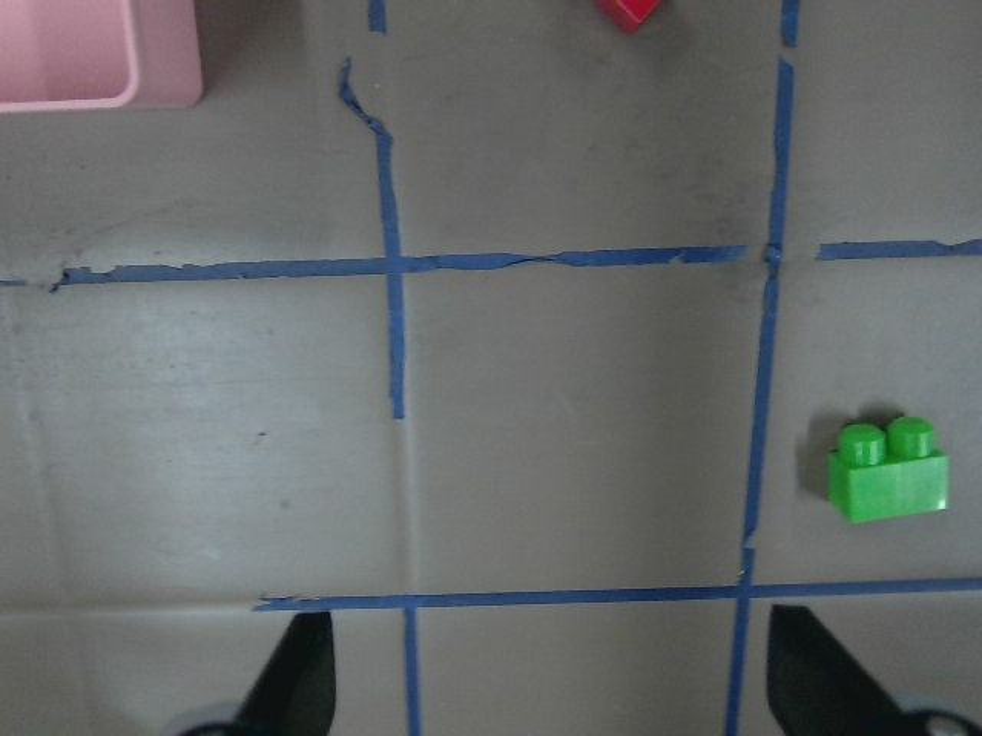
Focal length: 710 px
Input: Is the target, the green block, left or right of where the fingers are?
Output: Right.
